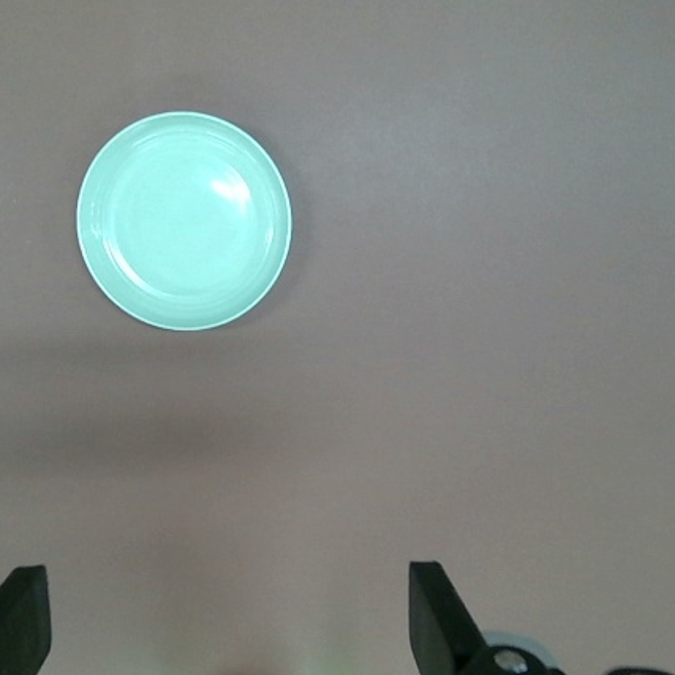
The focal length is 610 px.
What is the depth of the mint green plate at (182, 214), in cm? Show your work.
Actual span: about 19.8 cm
Opposite edges: (184, 113), (184, 329)
Span in pixels = 329 - 113 = 216 px
Distance = focal length * actual span / span in pixels = 610 * 19.8 / 216 = 55.9 cm
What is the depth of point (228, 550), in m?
0.653
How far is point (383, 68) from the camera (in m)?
0.558
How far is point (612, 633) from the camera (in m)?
0.665
